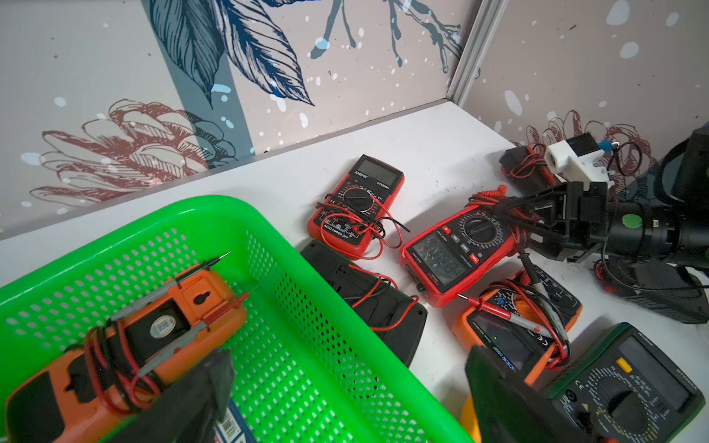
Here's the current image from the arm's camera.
Query: In a depth map from this camera where larger values mean farther, would the orange multimeter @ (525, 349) have a larger value than the red meter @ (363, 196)? Answer in JSON.
Result: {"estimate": "no"}
Query: Would light from a torch held at the orange multimeter have to travel left or right across the picture to reach the red meter? Answer in JSON.
Result: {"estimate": "left"}
Query: From which side of the photo should a sideways-moving cover start so that the orange multimeter stays visible longer than the red meter, left or right? Answer in JSON.
Result: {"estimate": "left"}
Query: Suppose you tipped the photo onto its side so its top edge faced right. Which of the red meter or the orange multimeter would sit nearer the left edge? Answer in JSON.
Result: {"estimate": "the orange multimeter"}
